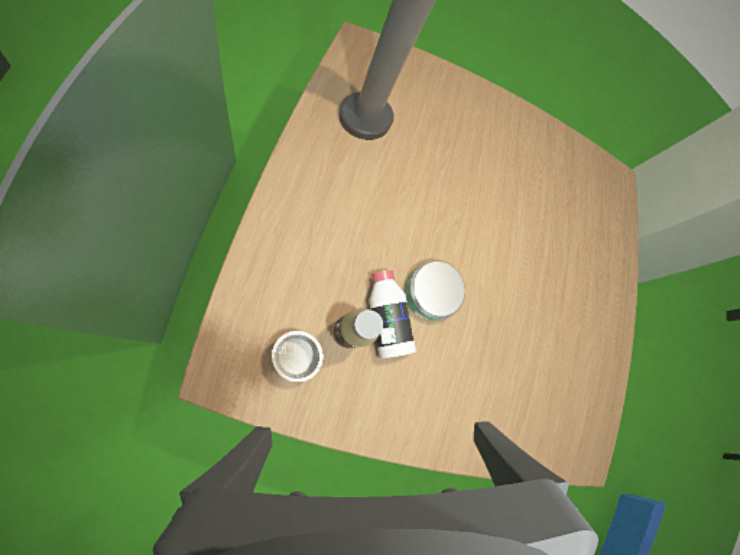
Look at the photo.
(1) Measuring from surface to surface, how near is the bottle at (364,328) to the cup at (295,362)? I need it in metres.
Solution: 0.025
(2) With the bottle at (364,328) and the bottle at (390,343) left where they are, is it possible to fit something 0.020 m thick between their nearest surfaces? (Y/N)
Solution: N
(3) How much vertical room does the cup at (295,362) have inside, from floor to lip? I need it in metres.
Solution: 0.039
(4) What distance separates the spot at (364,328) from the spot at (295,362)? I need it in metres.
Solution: 0.145
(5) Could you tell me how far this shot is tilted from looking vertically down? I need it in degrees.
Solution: 18
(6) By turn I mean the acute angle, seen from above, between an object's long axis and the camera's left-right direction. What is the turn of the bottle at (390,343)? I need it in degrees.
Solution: 79
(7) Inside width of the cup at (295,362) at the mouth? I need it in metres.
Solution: 0.055
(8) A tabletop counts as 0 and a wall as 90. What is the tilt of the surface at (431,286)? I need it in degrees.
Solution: 0
